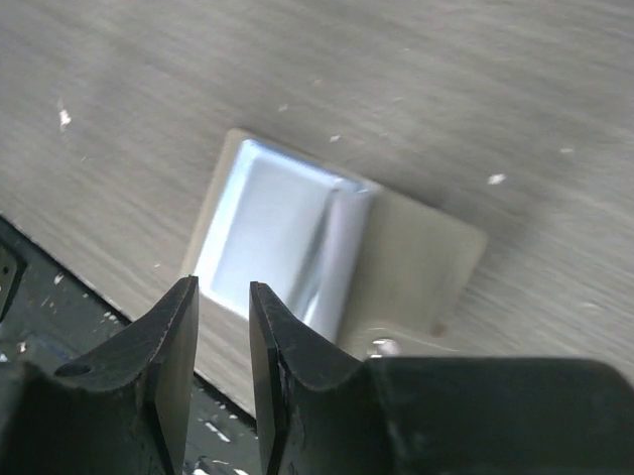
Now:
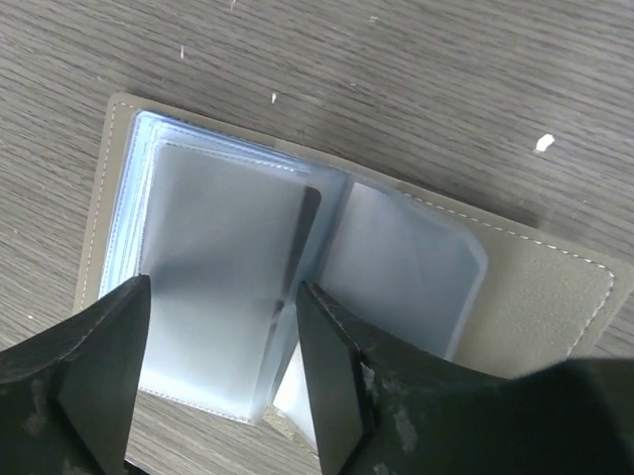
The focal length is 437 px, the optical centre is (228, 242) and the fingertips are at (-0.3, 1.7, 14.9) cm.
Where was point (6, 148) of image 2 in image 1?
[165, 154]
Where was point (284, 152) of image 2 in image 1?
[328, 170]
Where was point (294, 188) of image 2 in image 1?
[324, 190]
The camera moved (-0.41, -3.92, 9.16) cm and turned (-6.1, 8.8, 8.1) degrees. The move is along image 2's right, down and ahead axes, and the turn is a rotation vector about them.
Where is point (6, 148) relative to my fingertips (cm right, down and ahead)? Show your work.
Match in image 1: (165, 154)
Lens distortion: small
Without the rotation = (165, 154) rotated by (6.1, -8.8, -8.1) degrees = (76, 116)
Disparity in x = 76 - 6 = 70 px
Pixels from centre = 76 - 228 = -152 px
Depth = (focal length * move right - pixels from centre * move ahead) / disparity = (437 * (-0.41) - (-152) * 9.16) / 70 = (-179.17 - (-1392.32)) / 70 = 1213.15 / 70 = 17.3 cm
Right of the camera = (x - centre x) * depth / focal length = (6 - 228) * 17.3 / 437 = -8.8 cm
Down from the camera = (y - centre y) * depth / focal length = (148 - 242) * 17.3 / 437 = -3.7 cm
Offset = (right, down, depth) - fingertips = (-8.8, -3.7, 17.3) - (-0.3, 1.7, 14.9) = (-8.5, -5.4, 2.4) cm
Between the fingers? no
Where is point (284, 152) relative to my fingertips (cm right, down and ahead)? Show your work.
Match in image 1: (328, 170)
Lens distortion: small
Without the rotation = (328, 170) rotated by (6.1, -8.8, -8.1) degrees = (247, 114)
Disparity in y = 114 - 152 = -38 px
Pixels from centre = 114 - 242 = -128 px
Depth = (focal length * move down - pixels from centre * move ahead) / disparity = (437 * (-3.92) - (-128) * 9.16) / (-38) = (-1713.04 - (-1172.48)) / (-38) = -540.56 / (-38) = 14.2 cm
Right of the camera = (x - centre x) * depth / focal length = (284 - 228) * 14.2 / 437 = 1.8 cm
Down from the camera = (y - centre y) * depth / focal length = (152 - 242) * 14.2 / 437 = -2.9 cm
Offset = (right, down, depth) - fingertips = (1.8, -2.9, 14.2) - (-0.3, 1.7, 14.9) = (2.1, -4.6, -0.7) cm
Between the fingers? no
